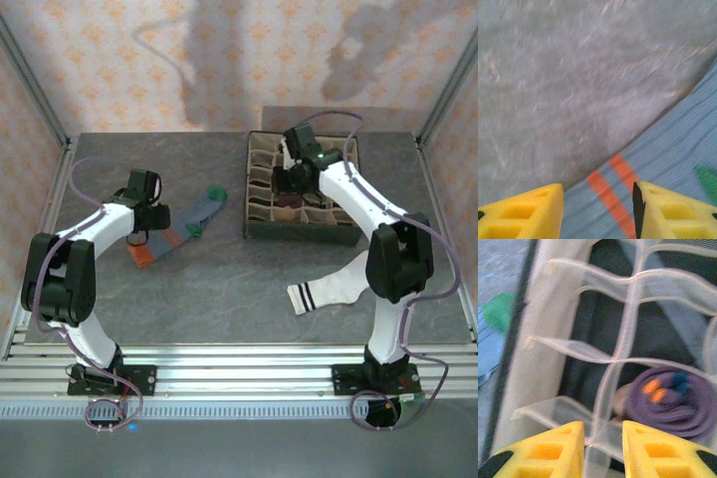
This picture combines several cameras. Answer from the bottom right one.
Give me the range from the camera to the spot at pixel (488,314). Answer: ~251 millimetres.
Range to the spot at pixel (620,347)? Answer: ~221 millimetres.
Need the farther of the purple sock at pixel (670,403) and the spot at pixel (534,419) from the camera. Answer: The spot at pixel (534,419).
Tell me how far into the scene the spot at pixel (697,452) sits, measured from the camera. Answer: ~62 millimetres.
